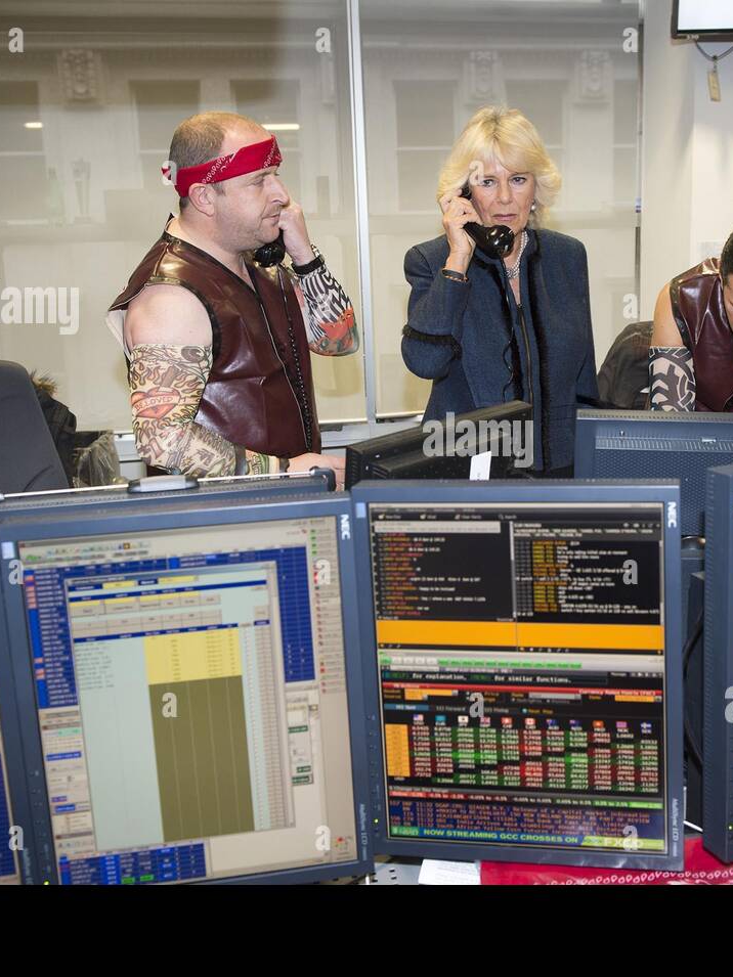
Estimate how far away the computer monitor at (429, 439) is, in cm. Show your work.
Endpoints: (346, 450), (533, 438)
Real size ≈ 30.2 cm
Size in pixels = √((533 − 346)² + (450 − 438)²) = 187 px
Focal length ≈ 1080 px
Depth = focal length × real size / size in pixels = 1080 × 30.2 / 187 = 174.4 cm
